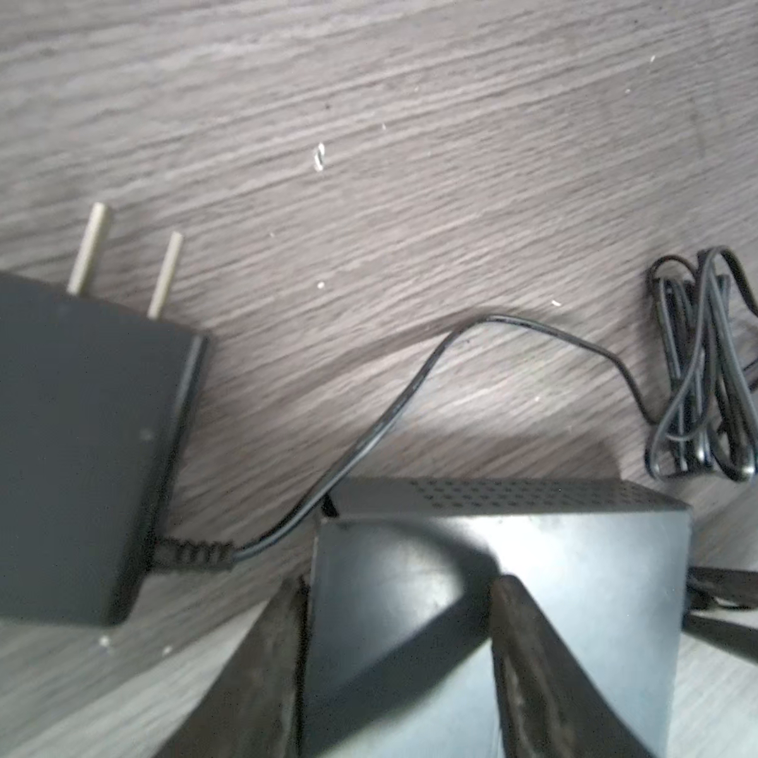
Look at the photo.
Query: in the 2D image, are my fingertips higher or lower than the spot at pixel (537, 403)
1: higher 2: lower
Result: 2
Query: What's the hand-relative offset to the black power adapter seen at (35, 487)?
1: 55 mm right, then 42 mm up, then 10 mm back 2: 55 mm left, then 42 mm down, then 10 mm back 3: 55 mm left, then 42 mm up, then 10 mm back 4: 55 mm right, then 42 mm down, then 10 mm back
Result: 3
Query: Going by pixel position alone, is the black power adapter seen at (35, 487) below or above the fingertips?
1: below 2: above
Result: 2
